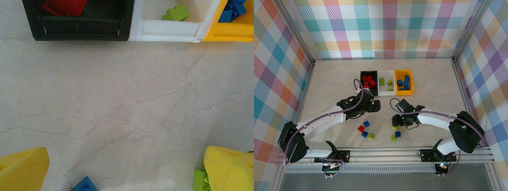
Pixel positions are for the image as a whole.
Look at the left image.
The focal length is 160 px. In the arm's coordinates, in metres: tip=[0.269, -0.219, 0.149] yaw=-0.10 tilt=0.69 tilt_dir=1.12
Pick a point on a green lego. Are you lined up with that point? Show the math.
Green lego: at (198, 180)
Going straight down, the gripper lands at: (99, 138)
Gap right in the image ≈ 0.148 m
Gap up in the image ≈ -0.065 m
Image right, in the arm's axes = (cos(yaw), sin(yaw)) = (cos(-0.10), sin(-0.10)) = (0.995, -0.100)
Image up, in the arm's axes = (-sin(yaw), cos(yaw)) = (0.100, 0.995)
Move = gap right × image right + gap up × image up = 0.148 × (0.995, -0.100) + (-0.065) × (0.100, 0.995) = (0.141, -0.079) m
New position = tip + move = (0.269, -0.219) + (0.141, -0.079) = (0.410, -0.298) m
Length of the move = √(0.141² + (-0.079)²) = 0.162 m
Lined up (within 0.02 m)? 0.162 ≥ 0.02, so no
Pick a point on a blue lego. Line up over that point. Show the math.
Blue lego: at (84, 185)
Going straight down, the gripper lands at: (99, 138)
Gap right in the image ≈ -0.019 m
Gap up in the image ≈ -0.054 m
Image right, in the arm's axes = (cos(yaw), sin(yaw)) = (cos(-0.10), sin(-0.10)) = (0.995, -0.100)
Image up, in the arm's axes = (-sin(yaw), cos(yaw)) = (0.100, 0.995)
Move = gap right × image right + gap up × image up = -0.019 × (0.995, -0.100) + (-0.054) × (0.100, 0.995) = (-0.024, -0.052) m
New position = tip + move = (0.269, -0.219) + (-0.024, -0.052) = (0.245, -0.271) m
Length of the move = √((-0.024)² + (-0.052)²) = 0.057 m
Lined up before moving (within 0.02 m)? 0.057 ≥ 0.02, so no
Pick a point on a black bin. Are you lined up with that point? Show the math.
Black bin: at (80, 29)
Going straight down, the gripper lands at: (99, 138)
Gap right in the image ≈ -0.033 m
Gap up in the image ≈ 0.135 m
Image right, in the arm's axes = (cos(yaw), sin(yaw)) = (cos(-0.10), sin(-0.10)) = (0.995, -0.100)
Image up, in the arm's axes = (-sin(yaw), cos(yaw)) = (0.100, 0.995)
Move = gap right × image right + gap up × image up = -0.033 × (0.995, -0.100) + 0.135 × (0.100, 0.995) = (-0.019, 0.138) m
New position = tip + move = (0.269, -0.219) + (-0.019, 0.138) = (0.250, -0.081) m
Length of the move = √((-0.019)² + 0.138²) = 0.139 m
Lined up (within 0.02 m)? 0.139 ≥ 0.02, so no
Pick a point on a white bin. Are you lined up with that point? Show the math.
White bin: at (166, 29)
Going straight down, the gripper lands at: (99, 138)
Gap right in the image ≈ 0.086 m
Gap up in the image ≈ 0.150 m
Image right, in the arm's axes = (cos(yaw), sin(yaw)) = (cos(-0.10), sin(-0.10)) = (0.995, -0.100)
Image up, in the arm's axes = (-sin(yaw), cos(yaw)) = (0.100, 0.995)
Move = gap right × image right + gap up × image up = 0.086 × (0.995, -0.100) + 0.150 × (0.100, 0.995) = (0.101, 0.141) m
New position = tip + move = (0.269, -0.219) + (0.101, 0.141) = (0.370, -0.078) m
Length of the move = √(0.101² + 0.141²) = 0.173 m
Lined up (within 0.02 m)? 0.173 ≥ 0.02, so no
